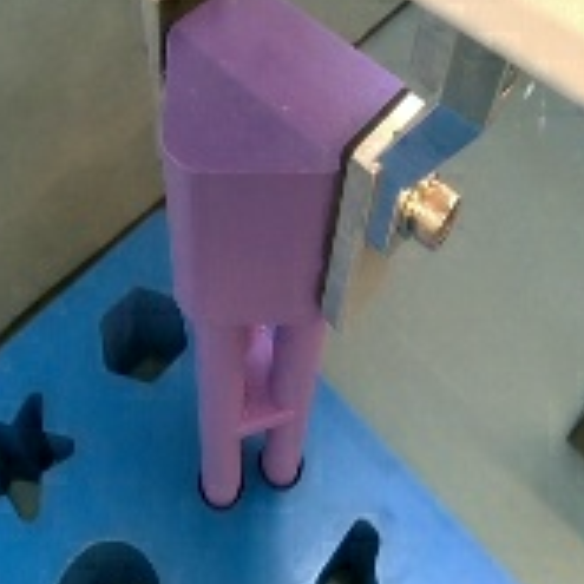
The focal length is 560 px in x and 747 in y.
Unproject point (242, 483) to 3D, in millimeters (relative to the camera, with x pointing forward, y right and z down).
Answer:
(227, -21, 60)

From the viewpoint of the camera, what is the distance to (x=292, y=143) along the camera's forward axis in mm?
120

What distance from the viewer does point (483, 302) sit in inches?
13.97

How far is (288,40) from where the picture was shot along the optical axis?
0.13 meters

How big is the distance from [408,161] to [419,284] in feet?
0.83

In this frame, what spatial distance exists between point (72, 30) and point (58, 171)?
6.4 centimetres

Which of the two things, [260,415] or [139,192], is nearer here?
[260,415]

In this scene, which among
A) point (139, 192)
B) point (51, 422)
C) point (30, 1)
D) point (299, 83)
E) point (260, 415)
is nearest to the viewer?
point (299, 83)

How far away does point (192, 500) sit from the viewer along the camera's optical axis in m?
0.22

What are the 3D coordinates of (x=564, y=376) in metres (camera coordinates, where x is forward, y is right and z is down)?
(0.334, 0.155, 0.037)

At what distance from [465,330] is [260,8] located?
0.797 feet

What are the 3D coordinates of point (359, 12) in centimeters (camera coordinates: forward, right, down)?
(49.7, 5.7, -18.2)

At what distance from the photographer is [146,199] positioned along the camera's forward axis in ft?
1.19

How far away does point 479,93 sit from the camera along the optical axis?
0.10 metres

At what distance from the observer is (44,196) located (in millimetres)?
316

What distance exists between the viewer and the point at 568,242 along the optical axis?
0.39 metres

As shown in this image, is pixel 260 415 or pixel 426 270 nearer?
pixel 260 415

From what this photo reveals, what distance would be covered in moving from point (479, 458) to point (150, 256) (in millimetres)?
191

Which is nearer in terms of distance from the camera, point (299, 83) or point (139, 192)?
point (299, 83)

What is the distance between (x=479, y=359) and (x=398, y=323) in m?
0.05

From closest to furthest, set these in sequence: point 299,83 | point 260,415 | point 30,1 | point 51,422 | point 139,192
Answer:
point 299,83 → point 260,415 → point 51,422 → point 30,1 → point 139,192

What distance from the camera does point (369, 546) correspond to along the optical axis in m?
0.23

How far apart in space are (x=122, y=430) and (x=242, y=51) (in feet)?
0.49
